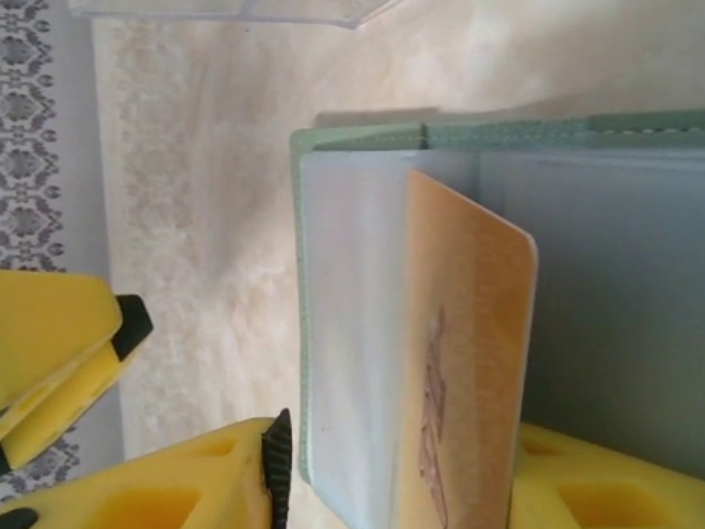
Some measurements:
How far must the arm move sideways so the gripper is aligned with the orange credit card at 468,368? Right 12 mm.
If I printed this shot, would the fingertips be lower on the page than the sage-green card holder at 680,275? Yes.
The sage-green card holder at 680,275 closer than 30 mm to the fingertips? No.
